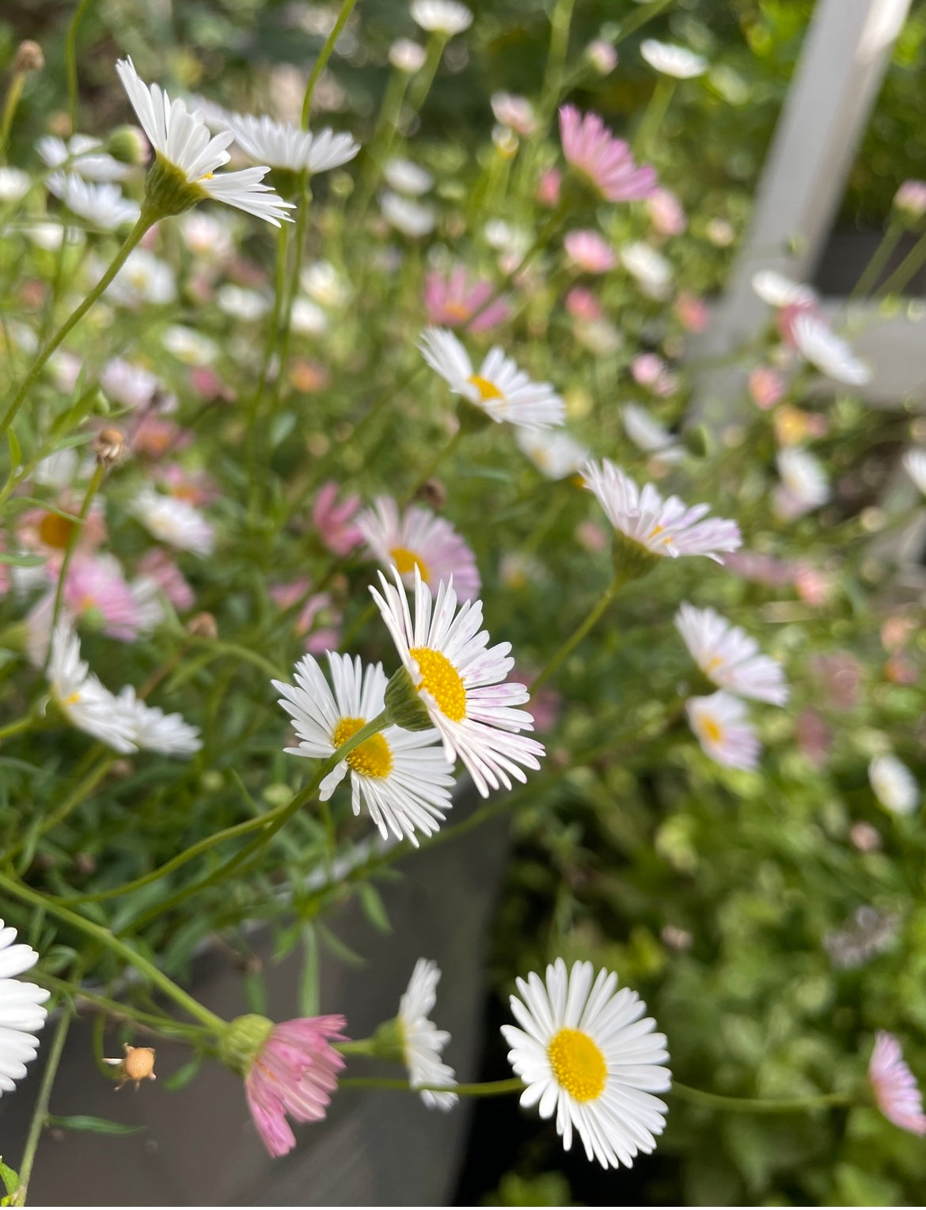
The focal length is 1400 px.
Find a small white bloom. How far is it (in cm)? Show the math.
Position in the image: (591, 1060)
Opposite edges: (548, 968), (637, 1152)
Span in the image = sqrt((637 - 548)**2 + (1152 - 968)**2) = 204 px
True span ~ 2.2 cm
Distance from the camera = focal length * true span / span in the image = 1400 * 2.2 / 204 = 15.1 cm
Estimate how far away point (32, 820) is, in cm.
18.0
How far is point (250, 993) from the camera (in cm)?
17.9
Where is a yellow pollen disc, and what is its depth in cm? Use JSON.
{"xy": [578, 1065], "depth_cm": 14.9}
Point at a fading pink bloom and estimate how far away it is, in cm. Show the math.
Position in the image: (293, 1079)
Opposite edges: (264, 1145), (321, 1017)
Span in the image = sqrt((321 - 264)**2 + (1145 - 1017)**2) = 140 px
True span ~ 1.4 cm
Distance from the camera = focal length * true span / span in the image = 1400 * 1.4 / 140 = 14.0 cm
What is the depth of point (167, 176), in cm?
14.0
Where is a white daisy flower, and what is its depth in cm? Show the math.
Position in the image: (460, 680)
Opposite edges: (395, 569), (518, 779)
Span in the image = sqrt((518 - 395)**2 + (779 - 569)**2) = 243 px
True span ~ 2.3 cm
Distance from the camera = focal length * true span / span in the image = 1400 * 2.3 / 243 = 13.3 cm
